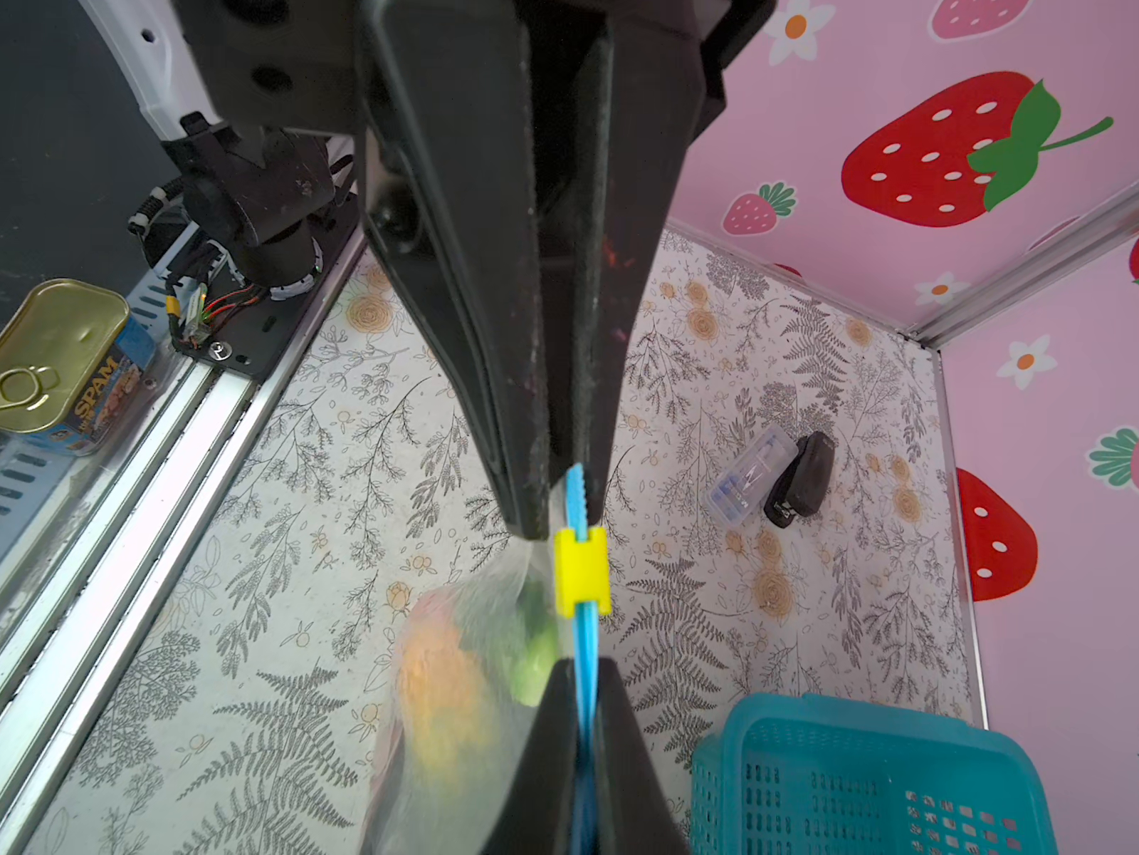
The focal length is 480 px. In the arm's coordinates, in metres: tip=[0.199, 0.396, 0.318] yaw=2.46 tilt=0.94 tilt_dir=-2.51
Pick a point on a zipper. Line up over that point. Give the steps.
Zipper: at (585, 636)
Where the gripper would land: (441, 661)
Gap right in the picture ≈ -0.005 m, ignoring height (the point only appears right of the landing spot because of the viewpoint)
Gap up in the picture ≈ 0.009 m
Picture right, in the arm's axes = (cos(yaw), sin(yaw)) = (cos(2.46), sin(2.46)) = (-0.777, 0.630)
Picture up, in the arm's axes = (-sin(yaw), cos(yaw)) = (-0.630, -0.777)
Move = gap right * picture right + gap up * picture up = -0.005 * (-0.777, 0.630) + 0.009 * (-0.630, -0.777) = (-0.002, -0.010) m
Target = tip + move = (0.199, 0.396) + (-0.002, -0.010) = (0.197, 0.386) m
Distance to move = sqrt((-0.002)^2 + (-0.010)^2) = 0.010 m
Already lined up (within 0.02 m)? 0.010 < 0.02, so yes
